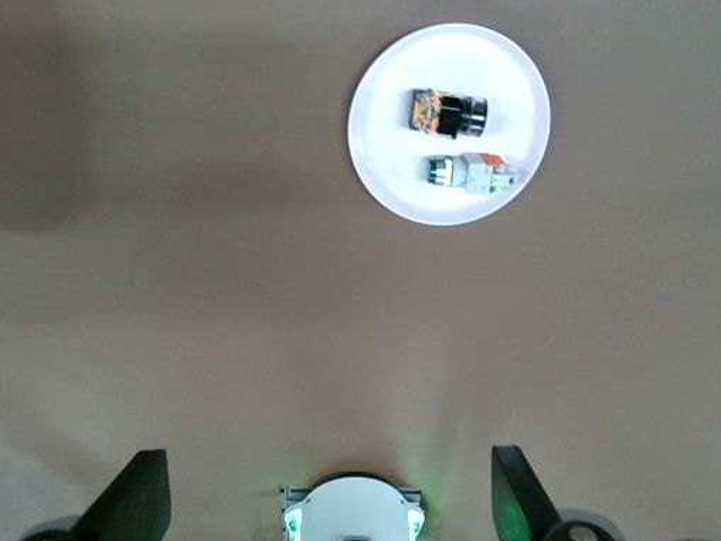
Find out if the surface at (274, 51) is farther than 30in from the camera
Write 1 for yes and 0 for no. 0
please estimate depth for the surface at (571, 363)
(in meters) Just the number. 0.642
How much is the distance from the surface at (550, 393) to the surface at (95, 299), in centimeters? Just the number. 53.4
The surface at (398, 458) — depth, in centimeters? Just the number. 71.0
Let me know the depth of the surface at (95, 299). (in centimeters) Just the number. 59.3
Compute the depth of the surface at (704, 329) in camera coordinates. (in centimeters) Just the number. 62.3
